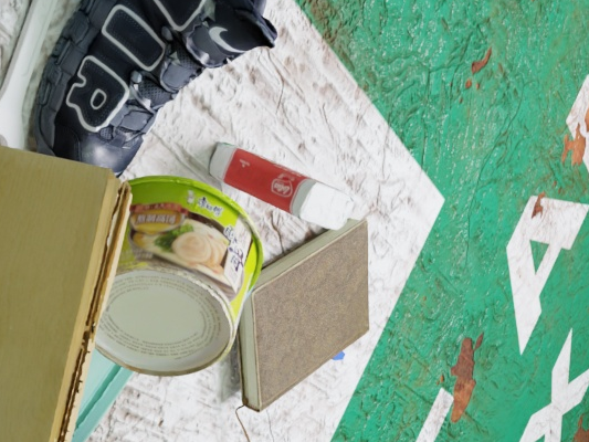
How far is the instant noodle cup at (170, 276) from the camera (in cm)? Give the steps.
Edge pixels: (204, 183), (162, 376)
Physical size ≈ 15.2 cm
Size in the image = sqrt((204 - 162)^2 + (376 - 183)^2) = 198 px
Focal length ≈ 1010 px
Distance from the camera = focal length * physical size / size in the image = 1010 * 15.2 / 198 = 77.5 cm
